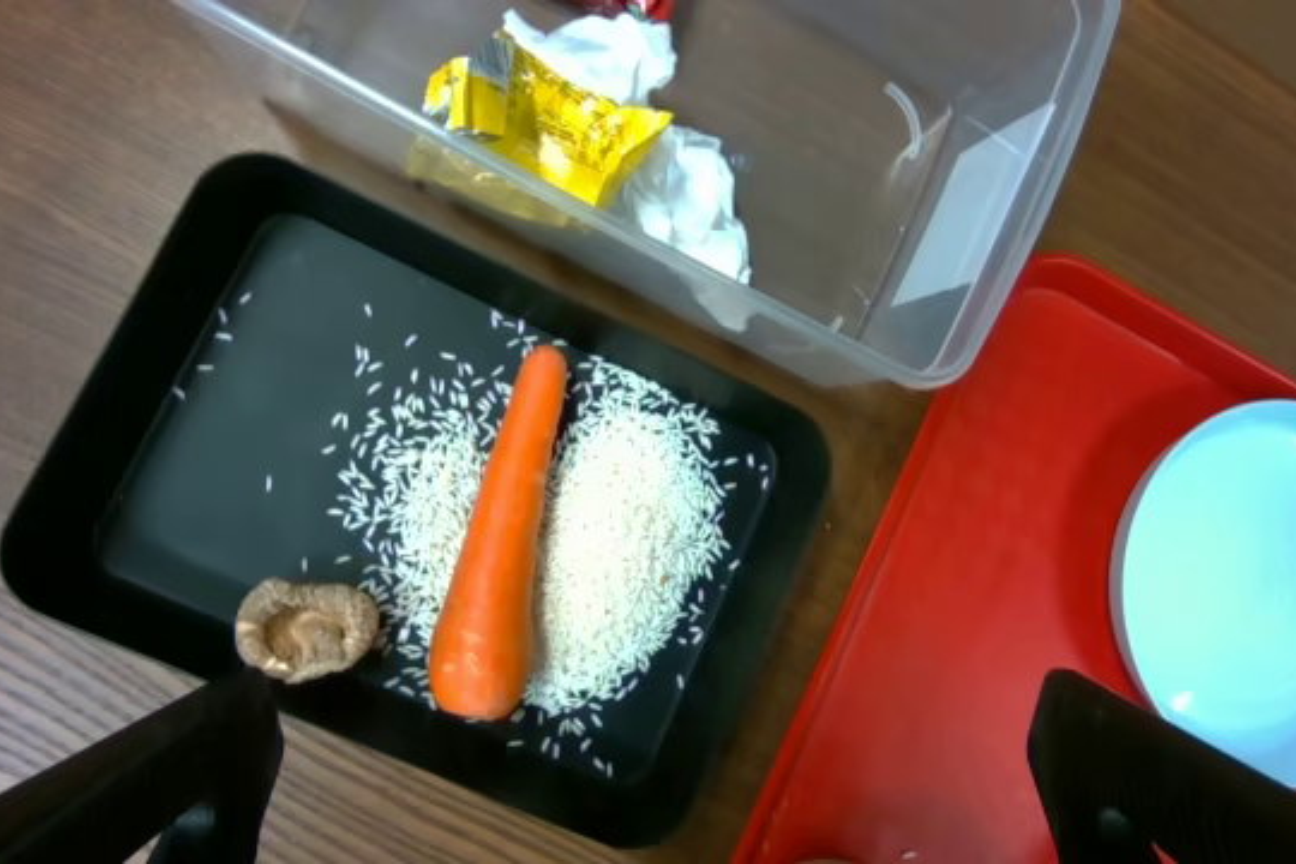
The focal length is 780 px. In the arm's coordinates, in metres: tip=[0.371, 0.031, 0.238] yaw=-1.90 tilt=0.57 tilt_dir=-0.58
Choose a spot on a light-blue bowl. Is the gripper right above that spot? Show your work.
Light-blue bowl: pixel (1270, 553)
Going straight down, the gripper lands at: (567, 564)
Error right in the image ≈ 0.358 m
Error up in the image ≈ 0.003 m
Image right, in the arm's axes = (cos(yaw), sin(yaw)) = (cos(-1.90), sin(-1.90)) = (-0.323, -0.946)
Image up, in the arm's axes = (-sin(yaw), cos(yaw)) = (0.946, -0.323)
Move = error right × image right + error up × image up = 0.358 × (-0.323, -0.946) + 0.003 × (0.946, -0.323) = (-0.113, -0.340) m
Goal = tip + move = (0.371, 0.031) + (-0.113, -0.340) = (0.258, -0.309) m
Distance to move = √((-0.113)² + (-0.340)²) = 0.358 m
Lined up (within 0.02 m)? 0.358 ≥ 0.02, so no
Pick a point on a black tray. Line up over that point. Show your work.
Black tray: pixel (150, 529)
Going straight down, the gripper lands at: (567, 564)
Error right in the image ≈ -0.169 m
Error up in the image ≈ 0.014 m
Image right, in the arm's axes = (cos(yaw), sin(yaw)) = (cos(-1.90), sin(-1.90)) = (-0.323, -0.946)
Image up, in the arm's axes = (-sin(yaw), cos(yaw)) = (0.946, -0.323)
Move = error right × image right + error up × image up = -0.169 × (-0.323, -0.946) + 0.014 × (0.946, -0.323) = (0.068, 0.155) m
Goal = tip + move = (0.371, 0.031) + (0.068, 0.155) = (0.439, 0.186) m
Distance to move = √(0.068² + 0.155²) = 0.169 m
Lined up to begin with (within 0.02 m)? 0.169 ≥ 0.02, so no
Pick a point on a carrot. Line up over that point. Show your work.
Carrot: pixel (481, 644)
Going straight down, the gripper lands at: (567, 564)
Error right in the image ≈ -0.033 m
Error up in the image ≈ -0.027 m
Image right, in the arm's axes = (cos(yaw), sin(yaw)) = (cos(-1.90), sin(-1.90)) = (-0.323, -0.946)
Image up, in the arm's axes = (-sin(yaw), cos(yaw)) = (0.946, -0.323)
Move = error right × image right + error up × image up = -0.033 × (-0.323, -0.946) + (-0.027) × (0.946, -0.323) = (-0.015, 0.040) m
Goal = tip + move = (0.371, 0.031) + (-0.015, 0.040) = (0.356, 0.071) m
Distance to move = √((-0.015)² + 0.040²) = 0.043 m
Lined up to begin with (within 0.02 m)? 0.043 ≥ 0.02, so no
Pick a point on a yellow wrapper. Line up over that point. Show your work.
Yellow wrapper: pixel (502, 99)
Going straight down, the gripper lands at: (567, 564)
Error right in the image ≈ -0.029 m
Error up in the image ≈ 0.163 m
Image right, in the arm's axes = (cos(yaw), sin(yaw)) = (cos(-1.90), sin(-1.90)) = (-0.323, -0.946)
Image up, in the arm's axes = (-sin(yaw), cos(yaw)) = (0.946, -0.323)
Move = error right × image right + error up × image up = -0.029 × (-0.323, -0.946) + 0.163 × (0.946, -0.323) = (0.164, -0.025) m
Goal = tip + move = (0.371, 0.031) + (0.164, -0.025) = (0.535, 0.006) m
Distance to move = √(0.164² + (-0.025)²) = 0.166 m
Lined up to begin with (within 0.02 m)? 0.166 ≥ 0.02, so no
